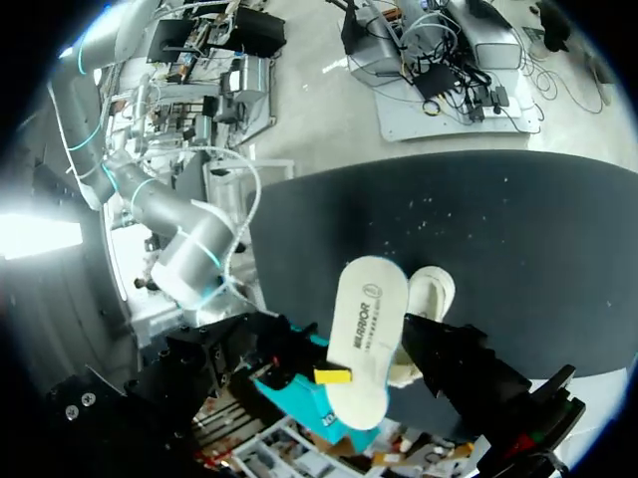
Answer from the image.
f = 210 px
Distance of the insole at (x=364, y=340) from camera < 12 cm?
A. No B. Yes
A
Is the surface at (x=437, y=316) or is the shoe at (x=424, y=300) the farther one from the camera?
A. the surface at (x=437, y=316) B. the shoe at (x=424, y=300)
B
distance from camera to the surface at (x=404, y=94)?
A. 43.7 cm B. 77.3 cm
B
